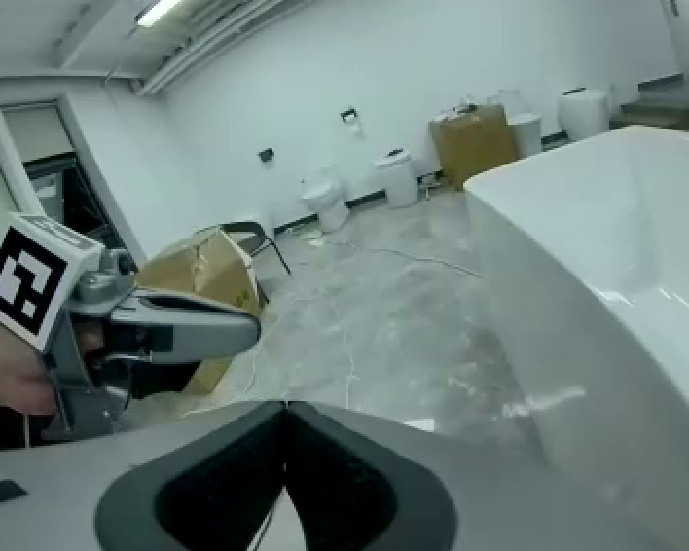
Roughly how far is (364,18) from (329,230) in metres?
2.43

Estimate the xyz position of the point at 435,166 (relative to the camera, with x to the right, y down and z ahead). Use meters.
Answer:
(1.098, -1.264, 3.338)

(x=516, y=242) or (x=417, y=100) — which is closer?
(x=516, y=242)

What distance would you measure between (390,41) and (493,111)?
1.41 meters

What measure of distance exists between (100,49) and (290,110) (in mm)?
2315

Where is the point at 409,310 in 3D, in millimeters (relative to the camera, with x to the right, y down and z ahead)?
(319, 170, 1439)

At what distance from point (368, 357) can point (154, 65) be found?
14.240ft

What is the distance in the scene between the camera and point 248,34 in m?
2.67

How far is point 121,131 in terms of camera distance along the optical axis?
2472 millimetres

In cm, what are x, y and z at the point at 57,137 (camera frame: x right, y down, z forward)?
(-282.5, -139.7, 186.2)

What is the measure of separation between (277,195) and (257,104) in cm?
120.7

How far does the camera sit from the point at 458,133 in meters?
2.45

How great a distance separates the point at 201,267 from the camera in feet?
4.90

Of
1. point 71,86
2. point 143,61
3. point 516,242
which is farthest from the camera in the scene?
point 143,61

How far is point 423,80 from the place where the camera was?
287.4 centimetres

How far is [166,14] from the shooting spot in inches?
79.38

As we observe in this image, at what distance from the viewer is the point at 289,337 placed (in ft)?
5.21

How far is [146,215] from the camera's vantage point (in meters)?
2.69

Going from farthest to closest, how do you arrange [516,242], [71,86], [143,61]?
[143,61], [71,86], [516,242]

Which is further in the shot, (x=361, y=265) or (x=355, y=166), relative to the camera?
(x=355, y=166)

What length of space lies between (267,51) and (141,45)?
153.5 centimetres

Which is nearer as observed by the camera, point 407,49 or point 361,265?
point 361,265

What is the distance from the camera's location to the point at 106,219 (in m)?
2.42
